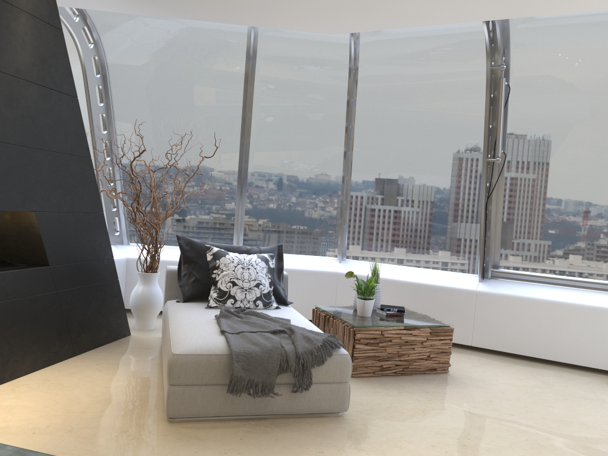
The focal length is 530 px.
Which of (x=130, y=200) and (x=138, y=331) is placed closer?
(x=138, y=331)

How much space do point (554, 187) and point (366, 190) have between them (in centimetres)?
201

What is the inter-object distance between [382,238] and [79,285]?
3.45 meters

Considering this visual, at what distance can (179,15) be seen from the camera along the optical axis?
4.52 m

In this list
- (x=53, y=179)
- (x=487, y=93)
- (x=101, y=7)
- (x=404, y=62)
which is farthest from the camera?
(x=404, y=62)

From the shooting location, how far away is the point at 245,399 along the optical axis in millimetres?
3201

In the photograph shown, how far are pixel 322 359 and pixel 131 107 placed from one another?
391 cm

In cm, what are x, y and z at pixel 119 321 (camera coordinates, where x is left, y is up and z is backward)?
(168, -85, -480)

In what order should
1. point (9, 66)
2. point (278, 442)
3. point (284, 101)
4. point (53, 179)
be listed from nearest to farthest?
point (278, 442) < point (9, 66) < point (53, 179) < point (284, 101)

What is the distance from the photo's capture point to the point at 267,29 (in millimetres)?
5434

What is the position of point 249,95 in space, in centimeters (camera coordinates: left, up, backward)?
(61, 147, -587)

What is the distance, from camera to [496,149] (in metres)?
5.13

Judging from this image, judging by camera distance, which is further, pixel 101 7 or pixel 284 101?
pixel 284 101

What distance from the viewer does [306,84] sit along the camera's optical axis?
5.89 m

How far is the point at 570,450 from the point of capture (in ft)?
10.3

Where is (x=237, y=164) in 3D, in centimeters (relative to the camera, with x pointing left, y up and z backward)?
(77, 74, -614)

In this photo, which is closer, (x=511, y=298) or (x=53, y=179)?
(x=53, y=179)

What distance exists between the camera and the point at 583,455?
10.2 feet

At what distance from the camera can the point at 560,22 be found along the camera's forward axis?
464cm

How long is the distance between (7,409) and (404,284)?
388 centimetres

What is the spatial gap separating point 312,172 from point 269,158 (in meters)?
0.53

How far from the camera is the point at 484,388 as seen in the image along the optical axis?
4.23m

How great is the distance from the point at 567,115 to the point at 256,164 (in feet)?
10.8
